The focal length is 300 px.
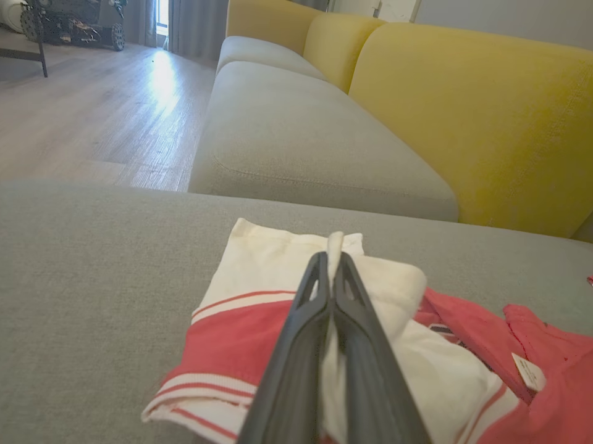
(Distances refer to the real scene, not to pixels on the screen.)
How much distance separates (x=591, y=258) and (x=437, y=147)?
0.458 m

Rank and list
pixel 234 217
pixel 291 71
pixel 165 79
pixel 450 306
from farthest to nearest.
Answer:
pixel 165 79, pixel 291 71, pixel 234 217, pixel 450 306

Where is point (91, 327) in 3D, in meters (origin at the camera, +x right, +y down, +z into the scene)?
(-0.127, 0.066, 0.195)

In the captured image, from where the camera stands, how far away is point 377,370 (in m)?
0.061

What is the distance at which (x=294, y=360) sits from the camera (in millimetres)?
65

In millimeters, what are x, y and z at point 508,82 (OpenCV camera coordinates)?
(453, -301, 605)

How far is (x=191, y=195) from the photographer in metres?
0.365

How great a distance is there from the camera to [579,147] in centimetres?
53.0

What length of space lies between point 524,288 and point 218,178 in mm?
468

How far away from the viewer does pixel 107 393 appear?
16.4cm

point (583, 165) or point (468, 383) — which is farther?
point (583, 165)

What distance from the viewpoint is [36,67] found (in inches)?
72.88

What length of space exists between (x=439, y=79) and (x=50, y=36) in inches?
115.04

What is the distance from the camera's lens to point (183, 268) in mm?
248

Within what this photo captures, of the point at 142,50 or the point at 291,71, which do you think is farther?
the point at 142,50

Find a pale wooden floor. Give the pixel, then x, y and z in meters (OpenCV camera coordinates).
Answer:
(57, 123), at (-0.952, -0.394, 1.291)

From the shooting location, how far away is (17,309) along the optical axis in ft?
0.655

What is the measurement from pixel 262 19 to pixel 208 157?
237.0cm
